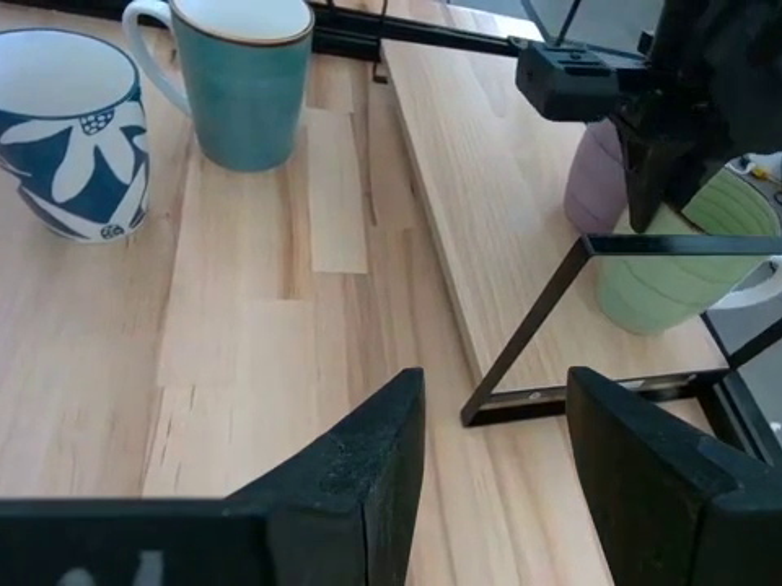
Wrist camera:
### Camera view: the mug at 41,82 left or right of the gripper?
I'm going with left.

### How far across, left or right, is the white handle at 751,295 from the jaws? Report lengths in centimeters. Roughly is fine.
My estimate is 19 centimeters right.

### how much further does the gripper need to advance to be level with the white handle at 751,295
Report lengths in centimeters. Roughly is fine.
Approximately 24 centimeters.

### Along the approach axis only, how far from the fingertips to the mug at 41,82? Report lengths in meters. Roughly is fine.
Roughly 0.24 meters ahead of the tips.

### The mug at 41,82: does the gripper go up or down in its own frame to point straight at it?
The gripper should go up.

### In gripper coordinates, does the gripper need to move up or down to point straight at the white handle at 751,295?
Move the gripper down.

